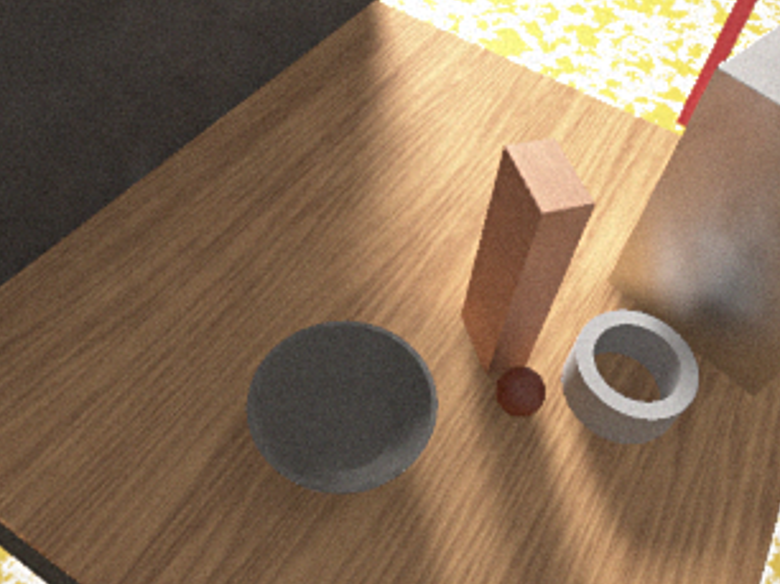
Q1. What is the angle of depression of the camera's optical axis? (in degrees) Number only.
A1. 54

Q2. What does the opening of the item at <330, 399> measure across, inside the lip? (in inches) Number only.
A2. 5

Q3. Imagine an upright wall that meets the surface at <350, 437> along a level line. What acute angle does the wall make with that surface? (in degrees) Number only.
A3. 90

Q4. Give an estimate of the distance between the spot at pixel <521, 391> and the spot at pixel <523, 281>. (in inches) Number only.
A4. 4

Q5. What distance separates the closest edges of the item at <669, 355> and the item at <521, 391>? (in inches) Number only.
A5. 1

